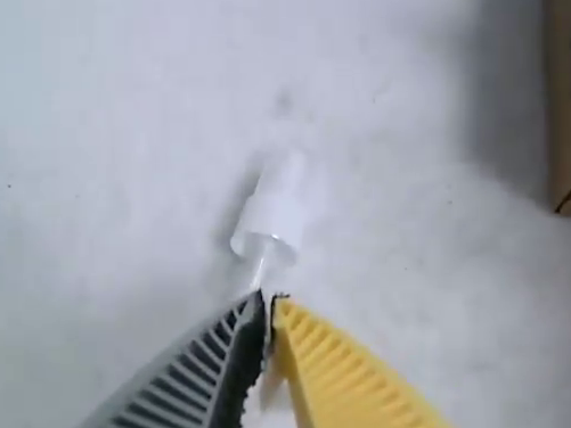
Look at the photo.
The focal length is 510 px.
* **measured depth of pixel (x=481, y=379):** 6 in
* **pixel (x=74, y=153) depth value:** 8 in
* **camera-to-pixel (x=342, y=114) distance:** 8 in
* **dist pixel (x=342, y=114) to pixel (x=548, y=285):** 4 in
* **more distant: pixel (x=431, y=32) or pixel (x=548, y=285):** pixel (x=431, y=32)
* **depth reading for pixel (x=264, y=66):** 9 in
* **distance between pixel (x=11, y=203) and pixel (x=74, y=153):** 1 in
